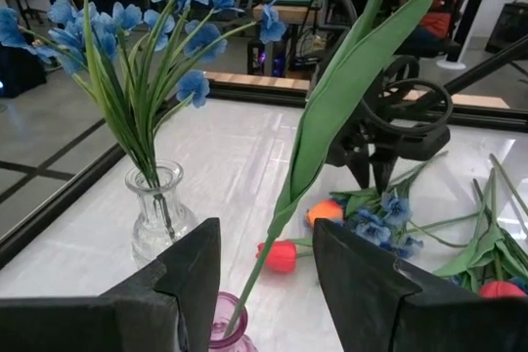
- Determine how far the end effector tips are from the stem @ (442, 241). Report lengths in cm. Digits only.
= 37.5
